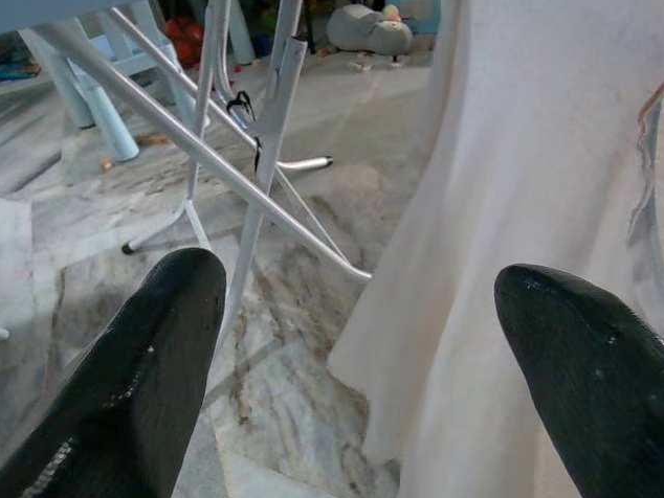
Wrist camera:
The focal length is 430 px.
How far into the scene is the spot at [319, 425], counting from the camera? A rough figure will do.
Approximately 29 inches.
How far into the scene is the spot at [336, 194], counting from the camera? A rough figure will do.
Approximately 45 inches.
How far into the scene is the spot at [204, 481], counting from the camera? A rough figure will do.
Approximately 28 inches.
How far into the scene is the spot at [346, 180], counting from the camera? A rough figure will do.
Approximately 46 inches.
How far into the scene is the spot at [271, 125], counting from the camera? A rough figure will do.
Approximately 22 inches.
